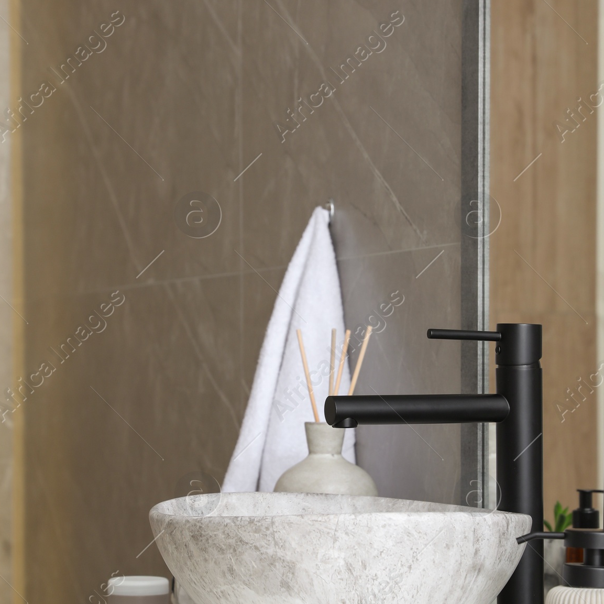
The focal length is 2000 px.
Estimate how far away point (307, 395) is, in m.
2.543
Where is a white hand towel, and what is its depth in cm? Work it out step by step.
Location: (285, 365)
Edge pixels: (260, 488), (327, 214)
Span in the image = sqrt((327 - 260)^2 + (488 - 214)^2) = 282 px
Physical span: about 36.0 cm
Depth = focal length * physical span / span in the image = 2000 * 36.0 / 282 = 255.3 cm
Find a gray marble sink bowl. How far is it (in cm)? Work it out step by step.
Location: (338, 573)
Edge pixels: (164, 559), (500, 585)
Span in the image = sqrt((500 - 164)^2 + (585 - 559)^2) = 337 px
Physical span: about 32.5 cm
Depth = focal length * physical span / span in the image = 2000 * 32.5 / 337 = 192.9 cm
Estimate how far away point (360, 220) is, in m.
2.599
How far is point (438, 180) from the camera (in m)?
2.438
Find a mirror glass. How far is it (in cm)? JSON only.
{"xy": [589, 169], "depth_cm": 216.1}
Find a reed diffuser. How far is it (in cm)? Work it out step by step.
Location: (327, 438)
Edge pixels: (322, 493), (336, 331)
Span in the image = sqrt((336 - 322)^2 + (493 - 331)^2) = 163 px
Physical span: about 19.3 cm
Depth = focal length * physical span / span in the image = 2000 * 19.3 / 163 = 236.8 cm
